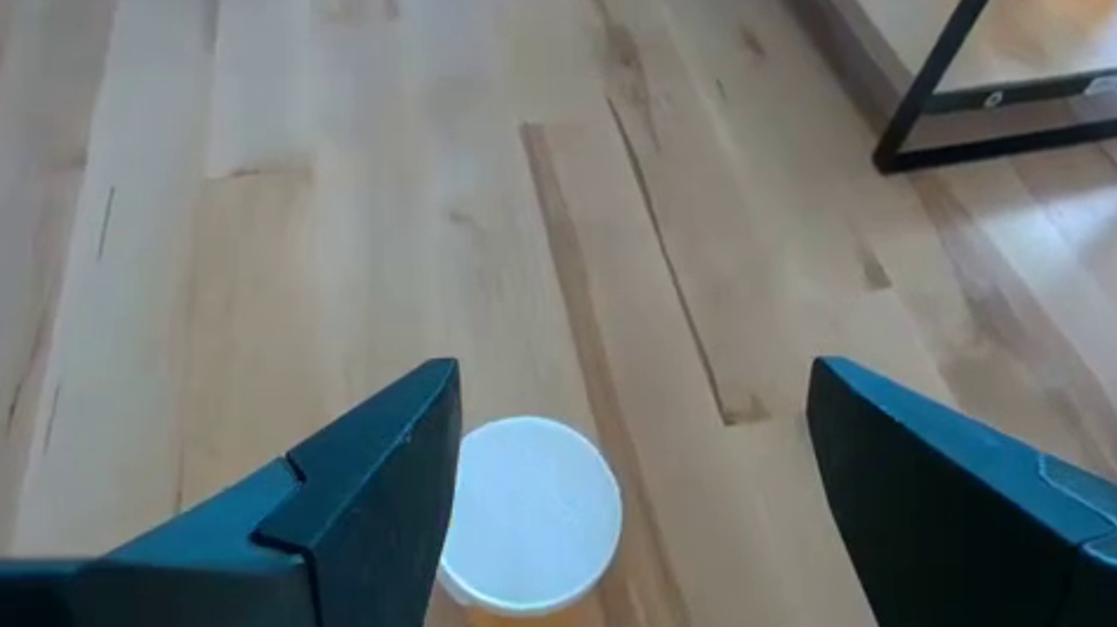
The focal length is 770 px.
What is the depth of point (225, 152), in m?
0.315
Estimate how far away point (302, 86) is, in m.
0.342
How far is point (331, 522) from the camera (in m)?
0.063
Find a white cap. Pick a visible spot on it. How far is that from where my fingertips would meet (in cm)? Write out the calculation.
Where the fingertips would meet: pixel (659, 408), depth ≈ 10.9 cm
White cap: pixel (519, 522), depth ≈ 17.0 cm
Forward = object depth - fingertip depth = 17.0 - 10.9 = 6.1 cm
Right of the fingertips ≈ -2.5 cm
Down from the fingertips ≈ 3.6 cm
Distance = sqrt(forward^2 + right^2 + down^2) = sqrt(6.1^2 + (-2.5)^2 + 3.6^2) = 7.5 cm
